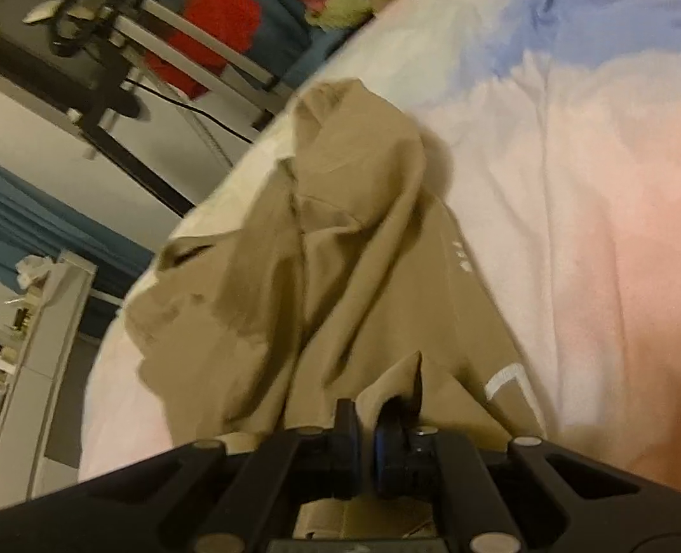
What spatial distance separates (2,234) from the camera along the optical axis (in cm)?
161.4

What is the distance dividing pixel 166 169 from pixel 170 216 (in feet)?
0.822

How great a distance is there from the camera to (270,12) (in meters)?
1.237

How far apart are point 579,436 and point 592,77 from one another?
184mm

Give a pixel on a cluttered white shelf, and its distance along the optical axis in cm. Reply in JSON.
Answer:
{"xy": [27, 362], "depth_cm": 123.4}

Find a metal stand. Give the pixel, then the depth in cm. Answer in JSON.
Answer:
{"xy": [141, 63], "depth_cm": 93.2}

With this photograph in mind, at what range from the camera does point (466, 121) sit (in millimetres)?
272

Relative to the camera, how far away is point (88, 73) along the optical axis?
1499mm

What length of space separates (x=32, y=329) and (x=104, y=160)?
27.68 inches

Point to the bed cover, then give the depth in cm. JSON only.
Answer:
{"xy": [669, 190], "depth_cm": 15.5}

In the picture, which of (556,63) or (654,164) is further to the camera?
(556,63)

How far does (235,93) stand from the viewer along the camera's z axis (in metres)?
0.972

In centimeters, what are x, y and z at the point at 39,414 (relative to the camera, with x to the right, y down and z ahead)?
(-89.3, 39.6, 114.6)

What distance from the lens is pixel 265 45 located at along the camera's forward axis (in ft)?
4.135

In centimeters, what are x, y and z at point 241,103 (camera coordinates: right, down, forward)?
(-22.3, -38.9, 99.4)

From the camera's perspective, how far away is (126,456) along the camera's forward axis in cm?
41.8

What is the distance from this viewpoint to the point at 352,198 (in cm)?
24.4

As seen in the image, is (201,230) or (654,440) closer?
(654,440)

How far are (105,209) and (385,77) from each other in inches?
67.25

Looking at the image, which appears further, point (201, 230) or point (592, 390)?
point (201, 230)
